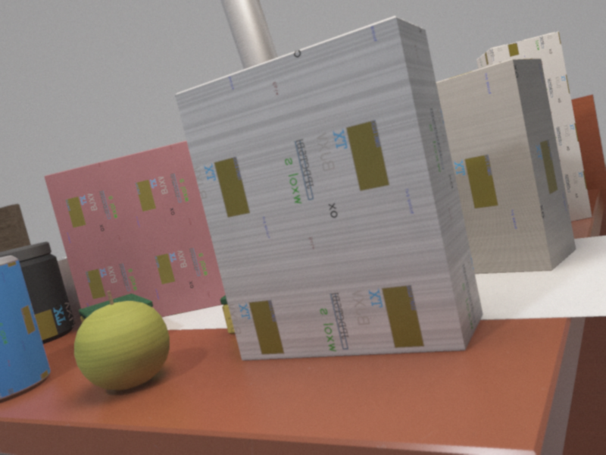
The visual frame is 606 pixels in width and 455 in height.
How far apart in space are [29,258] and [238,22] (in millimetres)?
370

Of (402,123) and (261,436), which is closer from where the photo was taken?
(261,436)

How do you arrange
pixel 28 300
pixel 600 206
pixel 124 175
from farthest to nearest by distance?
pixel 600 206
pixel 124 175
pixel 28 300

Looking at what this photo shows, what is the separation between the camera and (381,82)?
12.44 inches

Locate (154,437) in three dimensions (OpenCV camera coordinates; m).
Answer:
(-0.086, 0.122, 0.321)

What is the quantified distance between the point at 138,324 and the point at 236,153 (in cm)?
13.7

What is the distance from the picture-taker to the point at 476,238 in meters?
0.48

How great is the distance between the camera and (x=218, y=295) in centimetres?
60.8

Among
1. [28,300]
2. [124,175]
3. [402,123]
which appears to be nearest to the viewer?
[402,123]

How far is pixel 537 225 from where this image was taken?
44.5 cm

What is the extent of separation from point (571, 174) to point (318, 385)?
1.412 ft

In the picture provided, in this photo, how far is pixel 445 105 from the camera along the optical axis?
0.47 metres

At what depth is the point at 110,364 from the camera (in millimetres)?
374

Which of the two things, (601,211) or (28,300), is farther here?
(601,211)

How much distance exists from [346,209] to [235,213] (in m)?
0.08

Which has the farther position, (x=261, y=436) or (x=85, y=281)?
(x=85, y=281)

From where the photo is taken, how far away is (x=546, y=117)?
1.542 ft

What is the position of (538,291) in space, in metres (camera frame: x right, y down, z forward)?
(0.171, 0.046, 0.402)

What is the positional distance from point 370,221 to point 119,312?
0.19 m

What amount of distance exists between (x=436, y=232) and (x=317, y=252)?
3.10 inches

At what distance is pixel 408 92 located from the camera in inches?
12.21

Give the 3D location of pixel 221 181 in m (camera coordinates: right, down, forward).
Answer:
(-0.056, -0.031, 0.379)

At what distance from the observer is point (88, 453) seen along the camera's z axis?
14.06 inches
